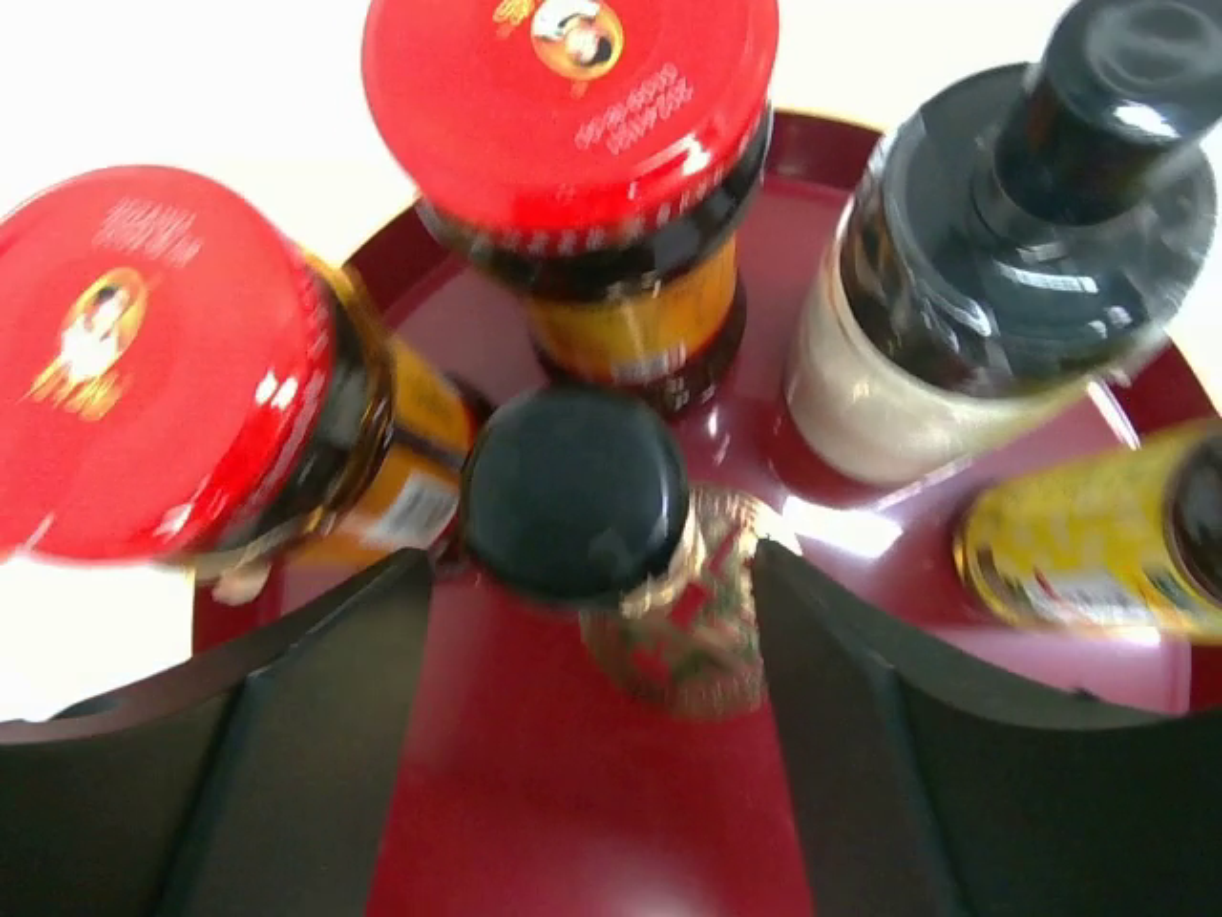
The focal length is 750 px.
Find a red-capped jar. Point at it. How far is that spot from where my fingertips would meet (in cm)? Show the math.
Where the fingertips would meet: at (589, 562), depth ≈ 14.9 cm
Red-capped jar: at (214, 405), depth ≈ 10.8 cm
Forward = object depth − fingertip depth = 10.8 − 14.9 = -4.1 cm
Right of the fingertips ≈ -5.3 cm
Down from the fingertips ≈ -2.8 cm
Straight-line distance = √(forward² + right² + down²) = √((-4.1)² + (-5.3)² + (-2.8)²) = 7.3 cm
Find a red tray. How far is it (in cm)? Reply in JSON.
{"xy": [554, 797], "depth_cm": 22.3}
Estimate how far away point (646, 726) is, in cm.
22.4
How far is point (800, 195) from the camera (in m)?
0.246
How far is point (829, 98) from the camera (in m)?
0.255
